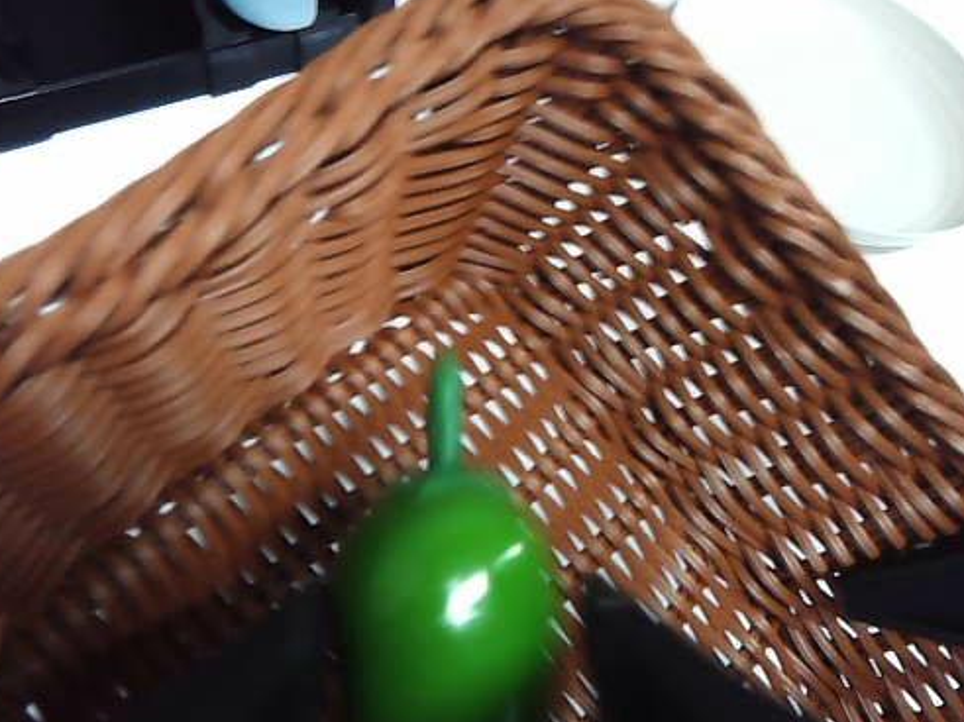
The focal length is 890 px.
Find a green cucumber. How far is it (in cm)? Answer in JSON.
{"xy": [442, 613], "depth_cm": 11.8}
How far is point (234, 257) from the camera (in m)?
0.18
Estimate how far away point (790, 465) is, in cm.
23.2
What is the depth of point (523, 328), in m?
0.26
